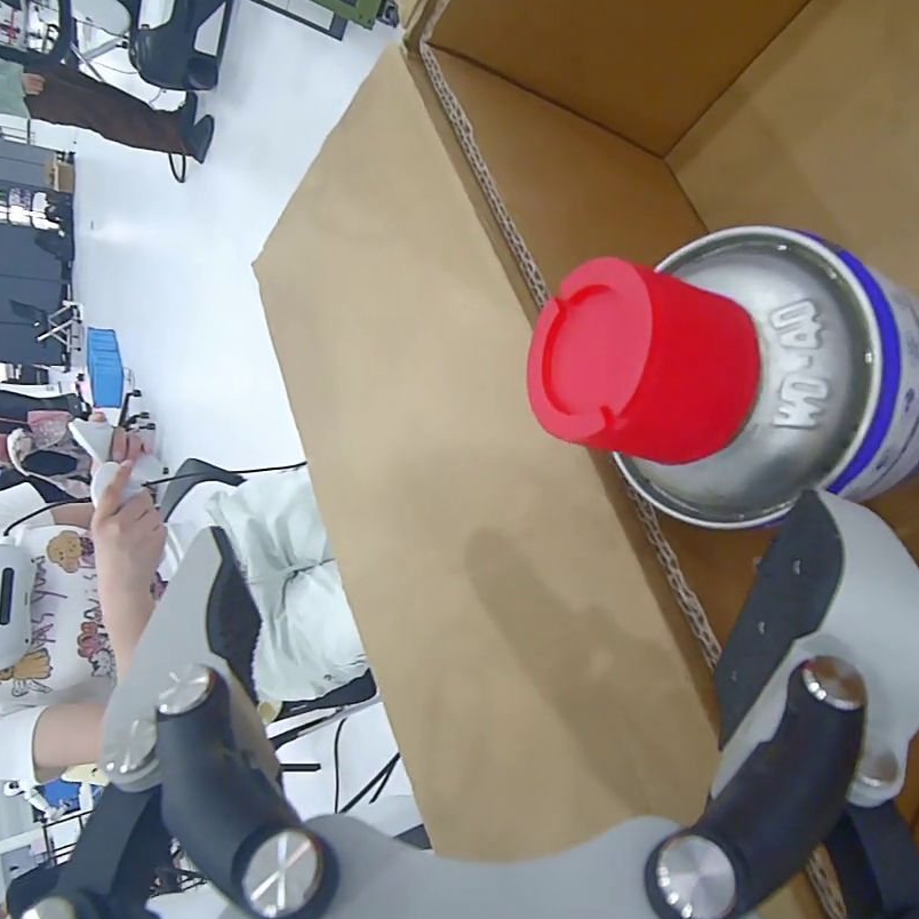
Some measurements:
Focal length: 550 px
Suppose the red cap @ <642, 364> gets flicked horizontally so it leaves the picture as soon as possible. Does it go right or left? right
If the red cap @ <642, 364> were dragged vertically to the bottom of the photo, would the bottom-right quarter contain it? yes
